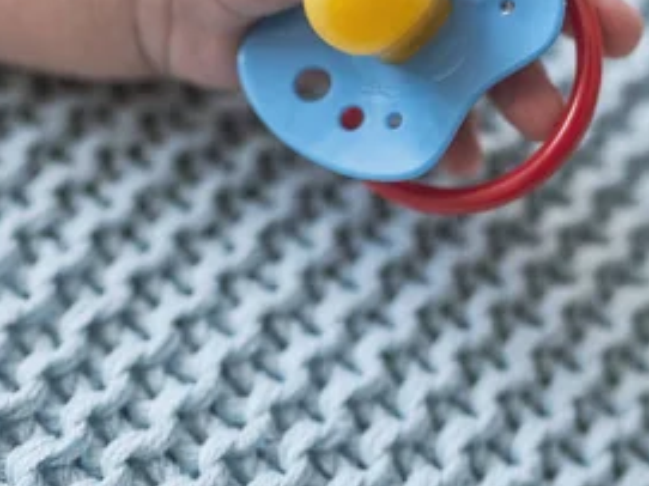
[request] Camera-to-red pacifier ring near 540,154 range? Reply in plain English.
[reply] The distance from the camera to the red pacifier ring near 540,154 is 24.4 centimeters.
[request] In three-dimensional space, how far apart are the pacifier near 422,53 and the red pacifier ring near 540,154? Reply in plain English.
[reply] The segment joining the pacifier near 422,53 and the red pacifier ring near 540,154 has a length of 1.8 centimeters.
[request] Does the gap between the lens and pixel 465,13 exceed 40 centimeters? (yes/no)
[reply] no
